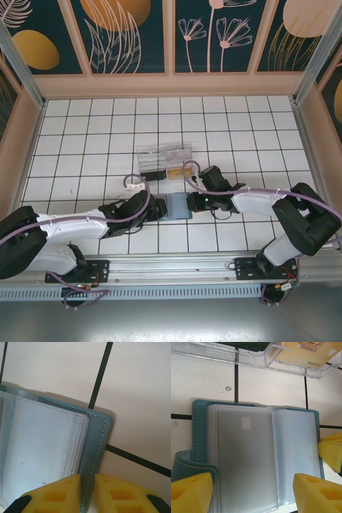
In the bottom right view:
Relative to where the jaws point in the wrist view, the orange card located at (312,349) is 8.2 centimetres up.
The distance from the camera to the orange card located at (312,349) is 15.8 centimetres.
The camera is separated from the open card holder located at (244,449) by 12.3 centimetres.
